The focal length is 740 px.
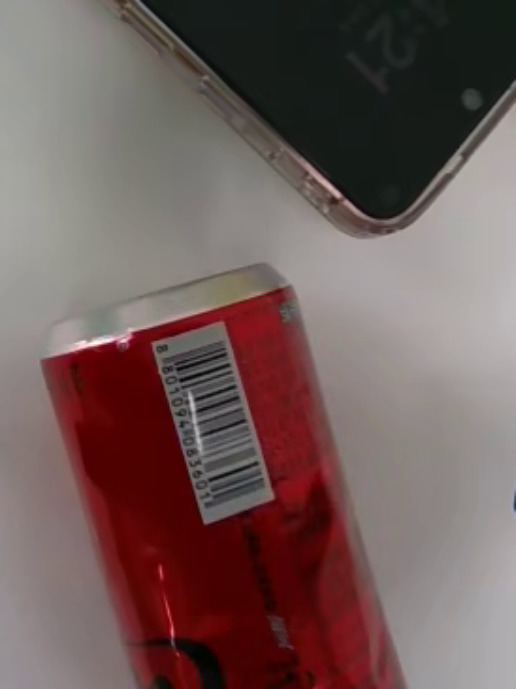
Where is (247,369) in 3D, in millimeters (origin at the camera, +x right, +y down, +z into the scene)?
(-2, 4, 129)

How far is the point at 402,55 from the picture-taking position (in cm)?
15.0

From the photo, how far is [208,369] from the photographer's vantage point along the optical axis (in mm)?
127

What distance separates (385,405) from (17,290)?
0.312 ft

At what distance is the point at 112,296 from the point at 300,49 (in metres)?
0.071

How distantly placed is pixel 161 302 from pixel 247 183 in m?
0.066

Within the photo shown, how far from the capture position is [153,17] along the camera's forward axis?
138 millimetres

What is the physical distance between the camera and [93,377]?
0.421ft

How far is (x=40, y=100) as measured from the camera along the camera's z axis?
0.169 meters

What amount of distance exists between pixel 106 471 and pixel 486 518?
113 mm

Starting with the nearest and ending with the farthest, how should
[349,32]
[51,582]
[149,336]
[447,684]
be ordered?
1. [149,336]
2. [349,32]
3. [51,582]
4. [447,684]

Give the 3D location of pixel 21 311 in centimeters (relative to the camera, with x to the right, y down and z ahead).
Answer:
(-5.5, -0.8, 16.9)

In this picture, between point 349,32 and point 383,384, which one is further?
point 383,384

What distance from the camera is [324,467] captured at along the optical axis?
0.140 meters

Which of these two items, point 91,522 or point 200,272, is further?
point 200,272

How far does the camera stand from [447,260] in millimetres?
196

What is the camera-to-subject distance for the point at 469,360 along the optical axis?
0.198m
